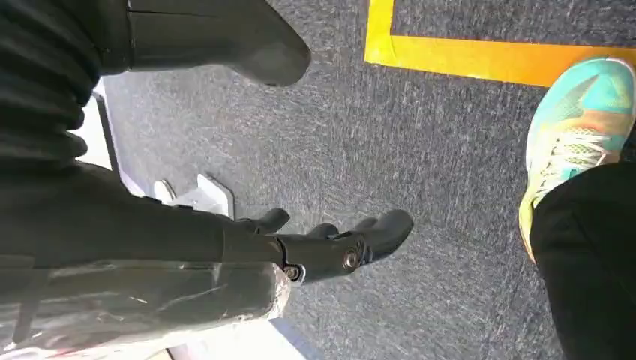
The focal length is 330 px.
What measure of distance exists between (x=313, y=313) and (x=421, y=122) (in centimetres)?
81.8

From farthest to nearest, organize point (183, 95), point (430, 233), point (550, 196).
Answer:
point (183, 95) > point (430, 233) > point (550, 196)

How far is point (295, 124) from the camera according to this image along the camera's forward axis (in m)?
0.993

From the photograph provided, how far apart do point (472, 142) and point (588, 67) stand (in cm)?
21.6

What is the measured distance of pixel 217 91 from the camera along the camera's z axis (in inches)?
50.85

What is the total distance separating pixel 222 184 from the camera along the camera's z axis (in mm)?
1456

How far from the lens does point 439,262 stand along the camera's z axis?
742 mm

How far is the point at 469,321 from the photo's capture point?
0.725 m

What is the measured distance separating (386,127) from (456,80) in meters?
0.187

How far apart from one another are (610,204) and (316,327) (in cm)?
105.6

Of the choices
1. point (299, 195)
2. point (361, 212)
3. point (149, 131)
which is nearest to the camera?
point (361, 212)

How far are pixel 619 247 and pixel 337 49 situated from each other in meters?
0.691

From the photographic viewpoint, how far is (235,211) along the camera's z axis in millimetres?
1422

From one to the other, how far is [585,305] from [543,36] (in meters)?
0.434

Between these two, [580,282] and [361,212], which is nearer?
[580,282]

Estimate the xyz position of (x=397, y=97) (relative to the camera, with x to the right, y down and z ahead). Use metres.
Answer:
(0.174, -0.188, 0.716)

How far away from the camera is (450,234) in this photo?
705 mm

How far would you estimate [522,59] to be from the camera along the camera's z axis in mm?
530

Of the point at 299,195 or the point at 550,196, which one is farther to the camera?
the point at 299,195

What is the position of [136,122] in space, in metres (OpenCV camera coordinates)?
(-1.230, -0.404, 2.185)

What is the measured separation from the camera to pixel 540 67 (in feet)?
1.689

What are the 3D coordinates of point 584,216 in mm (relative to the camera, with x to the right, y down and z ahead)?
(273, 35, 329)

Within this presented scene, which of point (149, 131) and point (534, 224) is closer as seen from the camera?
point (534, 224)
